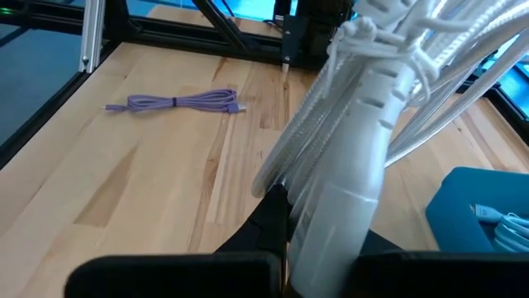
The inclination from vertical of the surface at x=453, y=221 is 4 degrees.
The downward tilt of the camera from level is 47 degrees.
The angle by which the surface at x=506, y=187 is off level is 81 degrees.
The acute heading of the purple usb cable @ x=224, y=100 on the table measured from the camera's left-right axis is 7 degrees.
